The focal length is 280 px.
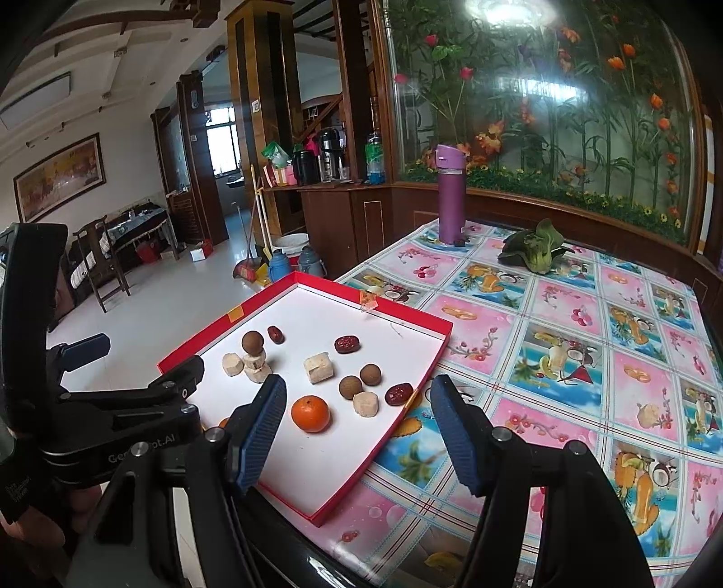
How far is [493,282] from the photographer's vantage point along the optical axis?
44.4 centimetres

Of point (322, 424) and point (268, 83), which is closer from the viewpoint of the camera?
point (322, 424)

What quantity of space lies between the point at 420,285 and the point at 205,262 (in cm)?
304.0

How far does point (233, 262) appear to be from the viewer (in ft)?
8.88

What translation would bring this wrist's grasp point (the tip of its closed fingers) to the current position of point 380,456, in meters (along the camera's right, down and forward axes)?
(0.018, 0.093, 0.086)

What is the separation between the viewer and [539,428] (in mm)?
209

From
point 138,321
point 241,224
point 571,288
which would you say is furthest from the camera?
point 241,224

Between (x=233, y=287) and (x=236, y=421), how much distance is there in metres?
2.36

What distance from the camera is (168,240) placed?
3060 mm

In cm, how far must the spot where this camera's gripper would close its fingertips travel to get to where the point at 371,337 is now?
21.4

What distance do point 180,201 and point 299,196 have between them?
2.63 meters

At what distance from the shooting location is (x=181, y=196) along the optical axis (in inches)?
130.11

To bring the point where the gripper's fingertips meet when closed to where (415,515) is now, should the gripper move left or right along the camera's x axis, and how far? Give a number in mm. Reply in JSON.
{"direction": "right", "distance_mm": 42}

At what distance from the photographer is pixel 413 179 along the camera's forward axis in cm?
143.5

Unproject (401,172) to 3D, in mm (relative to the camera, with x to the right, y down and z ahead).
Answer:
(252, -771, 1468)

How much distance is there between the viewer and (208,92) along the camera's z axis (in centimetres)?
332.7

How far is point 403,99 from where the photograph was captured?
48.43 inches

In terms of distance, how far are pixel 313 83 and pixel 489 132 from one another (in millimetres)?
4286

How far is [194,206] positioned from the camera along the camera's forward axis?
3.13m

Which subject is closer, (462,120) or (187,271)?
(462,120)

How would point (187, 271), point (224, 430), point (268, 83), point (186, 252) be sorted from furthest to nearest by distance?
point (186, 252) → point (187, 271) → point (268, 83) → point (224, 430)

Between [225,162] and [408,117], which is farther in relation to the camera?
[225,162]

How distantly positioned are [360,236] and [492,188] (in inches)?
32.28

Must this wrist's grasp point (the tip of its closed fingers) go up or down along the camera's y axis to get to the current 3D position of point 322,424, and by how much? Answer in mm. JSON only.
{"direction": "down", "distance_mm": 65}

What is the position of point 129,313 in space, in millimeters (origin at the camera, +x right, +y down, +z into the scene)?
(-2225, 75, 2029)

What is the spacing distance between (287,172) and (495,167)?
1334 mm

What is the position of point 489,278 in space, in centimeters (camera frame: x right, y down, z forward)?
(23.2, -4.8, 45.2)
